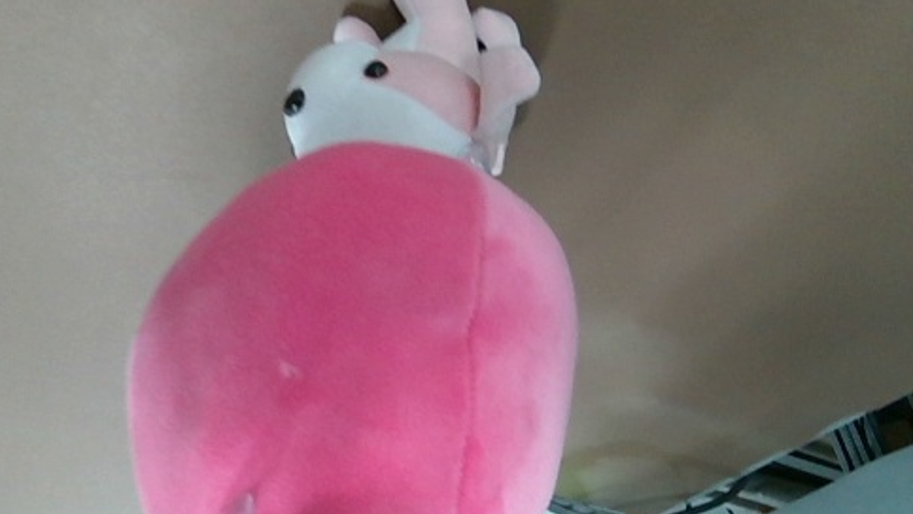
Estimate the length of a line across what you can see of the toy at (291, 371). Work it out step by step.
Physical size ≈ 13.9 cm
Opposite edges: (129, 371), (573, 371)
Size in the image = 573 − 129 = 444 px
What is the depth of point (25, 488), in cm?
99.3
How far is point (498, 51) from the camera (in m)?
0.34
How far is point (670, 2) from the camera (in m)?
0.44
